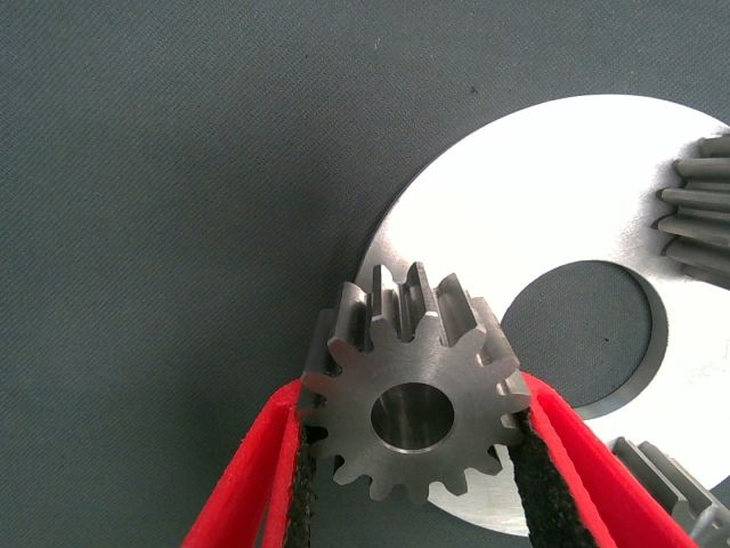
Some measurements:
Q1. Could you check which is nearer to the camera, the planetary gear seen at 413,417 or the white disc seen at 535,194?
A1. planetary gear

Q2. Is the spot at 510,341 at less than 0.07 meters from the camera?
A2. no

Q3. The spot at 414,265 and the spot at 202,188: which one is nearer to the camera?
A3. spot at 414,265

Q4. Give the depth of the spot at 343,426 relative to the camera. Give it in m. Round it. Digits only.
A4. 0.08

